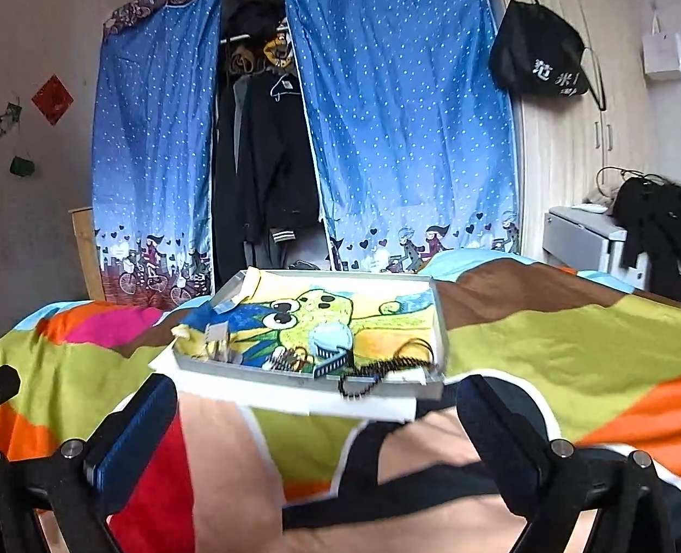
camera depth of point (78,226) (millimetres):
1381
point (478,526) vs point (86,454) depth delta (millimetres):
172
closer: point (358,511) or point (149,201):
point (358,511)
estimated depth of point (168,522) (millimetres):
255
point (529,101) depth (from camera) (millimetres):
900
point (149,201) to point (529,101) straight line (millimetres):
1434
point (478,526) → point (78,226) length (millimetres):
1982
